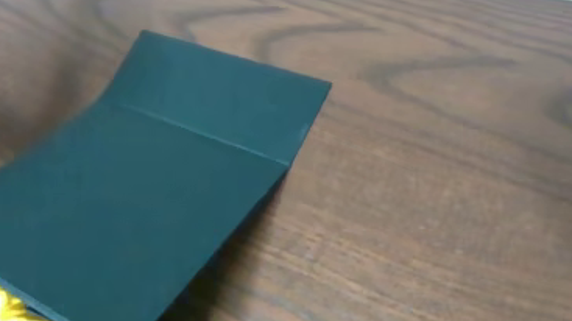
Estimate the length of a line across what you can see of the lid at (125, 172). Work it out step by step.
Actual size ~ 25.1 cm
Edge pixels: (17, 294), (229, 57)
Size in the image = sqrt((229 - 17)**2 + (294 - 57)**2) = 318 px
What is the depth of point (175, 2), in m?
0.478
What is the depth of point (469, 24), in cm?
39.6
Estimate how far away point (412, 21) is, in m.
0.409
